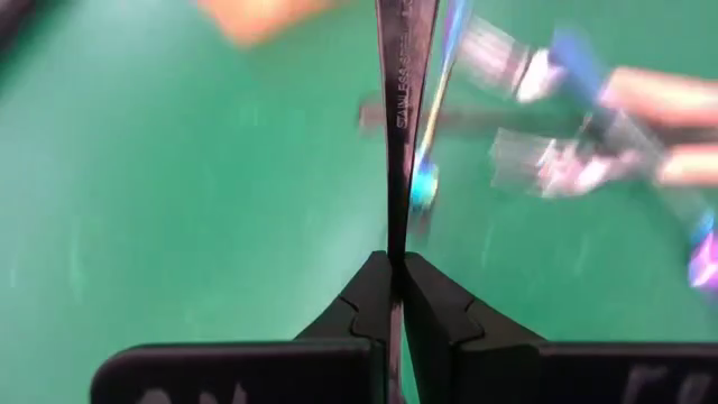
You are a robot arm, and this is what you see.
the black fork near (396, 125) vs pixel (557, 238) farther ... pixel (557, 238)
